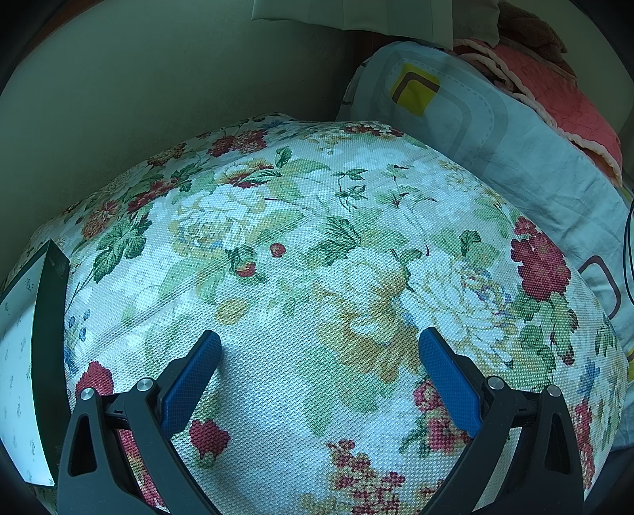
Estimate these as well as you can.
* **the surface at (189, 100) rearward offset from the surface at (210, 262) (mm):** 165
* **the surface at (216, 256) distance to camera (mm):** 143
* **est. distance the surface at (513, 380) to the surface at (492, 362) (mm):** 19
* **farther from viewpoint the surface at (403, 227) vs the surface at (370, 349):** surface at (403, 227)
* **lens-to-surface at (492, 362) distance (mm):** 100
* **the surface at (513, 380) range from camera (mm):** 91
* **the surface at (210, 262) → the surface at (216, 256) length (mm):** 5
